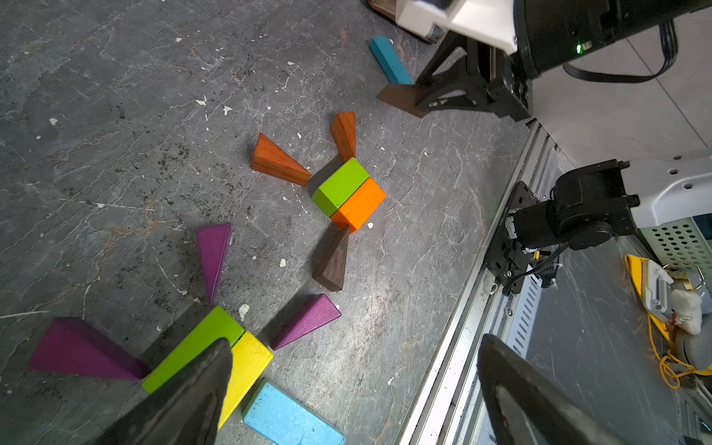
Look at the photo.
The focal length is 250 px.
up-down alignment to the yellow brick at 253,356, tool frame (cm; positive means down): 9.0
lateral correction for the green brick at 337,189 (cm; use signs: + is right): -1.8
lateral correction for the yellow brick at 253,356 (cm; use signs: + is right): -7.8
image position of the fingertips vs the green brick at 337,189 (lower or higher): lower
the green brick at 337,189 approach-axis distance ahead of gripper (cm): 18.6
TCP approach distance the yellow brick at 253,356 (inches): 2.4
